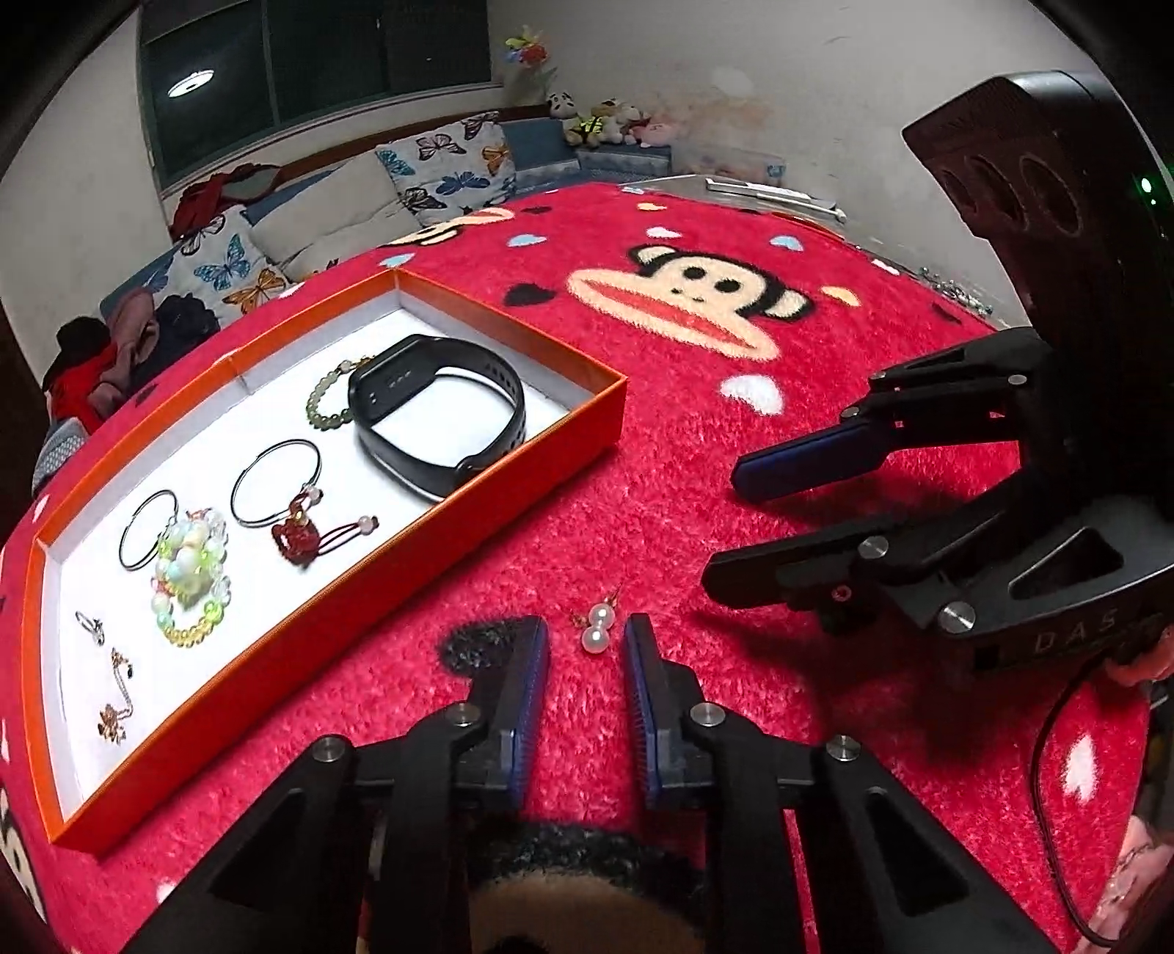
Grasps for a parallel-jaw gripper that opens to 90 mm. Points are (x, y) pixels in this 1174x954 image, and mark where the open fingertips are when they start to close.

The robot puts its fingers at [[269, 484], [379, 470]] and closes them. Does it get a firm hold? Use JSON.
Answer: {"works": false, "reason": "slips"}

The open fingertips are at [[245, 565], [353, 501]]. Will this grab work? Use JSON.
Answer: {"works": true}

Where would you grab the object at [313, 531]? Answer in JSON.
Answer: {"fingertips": [[268, 524], [347, 528]]}

